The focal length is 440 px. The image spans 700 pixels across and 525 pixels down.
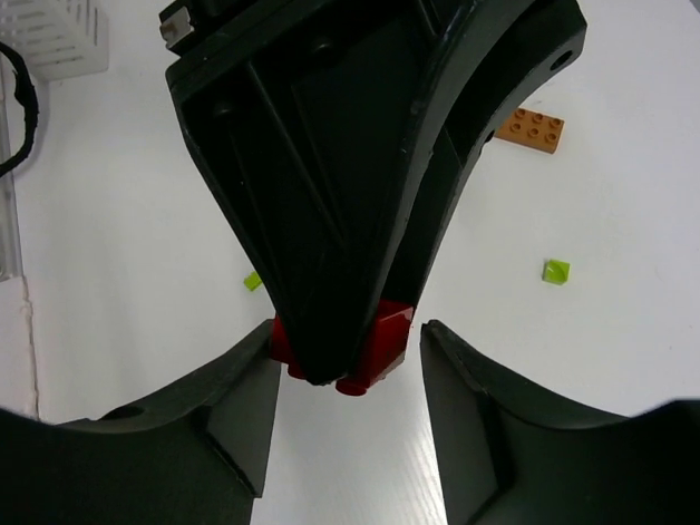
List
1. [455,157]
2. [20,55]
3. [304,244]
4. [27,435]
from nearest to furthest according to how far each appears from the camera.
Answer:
[27,435] → [304,244] → [455,157] → [20,55]

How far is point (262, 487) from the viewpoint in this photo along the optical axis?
0.396ft

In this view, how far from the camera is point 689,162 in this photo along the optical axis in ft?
1.254

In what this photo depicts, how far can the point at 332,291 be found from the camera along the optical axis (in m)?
0.110

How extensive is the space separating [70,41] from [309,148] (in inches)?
17.67

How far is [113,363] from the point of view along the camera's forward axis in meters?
0.368

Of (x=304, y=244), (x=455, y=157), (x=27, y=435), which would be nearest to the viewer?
(x=27, y=435)

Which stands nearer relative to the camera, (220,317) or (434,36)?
(434,36)

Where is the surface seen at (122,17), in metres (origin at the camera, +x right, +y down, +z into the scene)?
(-0.251, -0.270, 0.486)

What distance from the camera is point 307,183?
10.5 cm

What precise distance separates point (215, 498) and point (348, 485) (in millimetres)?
275

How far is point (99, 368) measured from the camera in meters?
0.368

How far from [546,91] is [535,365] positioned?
0.851ft

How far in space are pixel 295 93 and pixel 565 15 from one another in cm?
8.4

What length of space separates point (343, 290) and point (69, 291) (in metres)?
0.376

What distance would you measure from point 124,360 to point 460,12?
377 millimetres

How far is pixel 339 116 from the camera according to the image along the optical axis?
105mm

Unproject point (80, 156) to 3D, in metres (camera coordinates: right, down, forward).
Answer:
(-0.265, -0.104, 0.434)

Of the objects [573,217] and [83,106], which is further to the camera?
[83,106]

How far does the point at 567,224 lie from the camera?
1.225 feet

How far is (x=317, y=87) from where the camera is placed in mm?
106

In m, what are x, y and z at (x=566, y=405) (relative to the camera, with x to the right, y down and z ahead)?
(0.040, 0.026, 0.078)
